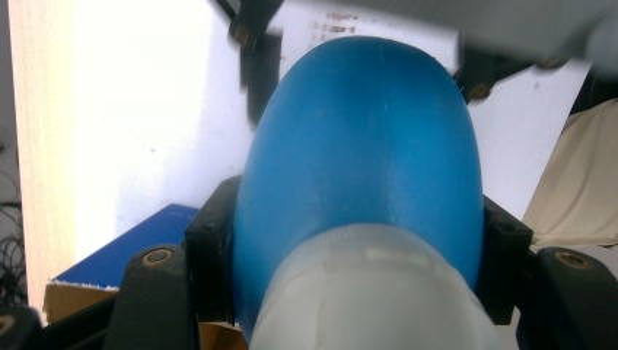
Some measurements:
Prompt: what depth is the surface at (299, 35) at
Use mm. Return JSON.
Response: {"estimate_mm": 309}

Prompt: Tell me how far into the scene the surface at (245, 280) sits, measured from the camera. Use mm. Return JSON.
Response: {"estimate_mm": 74}

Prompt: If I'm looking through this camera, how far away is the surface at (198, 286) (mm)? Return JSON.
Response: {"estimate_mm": 75}

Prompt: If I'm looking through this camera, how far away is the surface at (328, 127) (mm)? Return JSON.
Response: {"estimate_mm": 71}

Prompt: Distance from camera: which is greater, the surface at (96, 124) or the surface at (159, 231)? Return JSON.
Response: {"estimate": "surface at (96, 124)"}

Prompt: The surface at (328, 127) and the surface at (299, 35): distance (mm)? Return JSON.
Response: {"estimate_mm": 270}

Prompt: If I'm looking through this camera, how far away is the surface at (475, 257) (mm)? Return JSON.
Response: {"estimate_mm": 75}

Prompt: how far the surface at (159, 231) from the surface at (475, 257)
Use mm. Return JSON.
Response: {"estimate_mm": 295}

